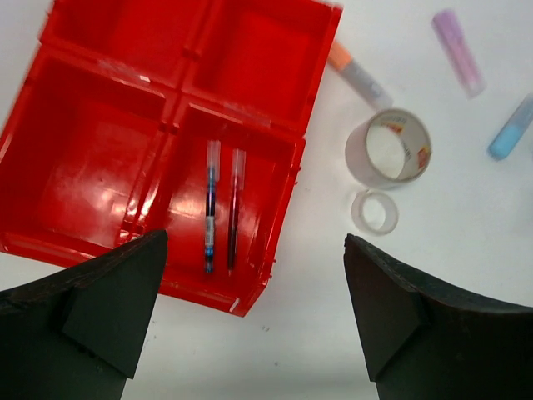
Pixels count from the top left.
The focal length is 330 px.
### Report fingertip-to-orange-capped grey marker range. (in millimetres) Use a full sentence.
Distance from the claw tips to the orange-capped grey marker is estimated at 318 mm.

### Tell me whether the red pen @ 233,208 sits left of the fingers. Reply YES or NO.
YES

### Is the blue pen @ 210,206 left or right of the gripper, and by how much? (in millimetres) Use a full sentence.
Seen from the wrist camera, the blue pen @ 210,206 is offset from the fingertips by 55 mm to the left.

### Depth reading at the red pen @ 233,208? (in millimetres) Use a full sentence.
Relative to the camera, the red pen @ 233,208 sits at a depth of 354 mm.

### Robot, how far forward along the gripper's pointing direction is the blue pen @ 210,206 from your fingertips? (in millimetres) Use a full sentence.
Counting only the direction the gripper points, the blue pen @ 210,206 is ahead of the jaw tips by 135 mm.

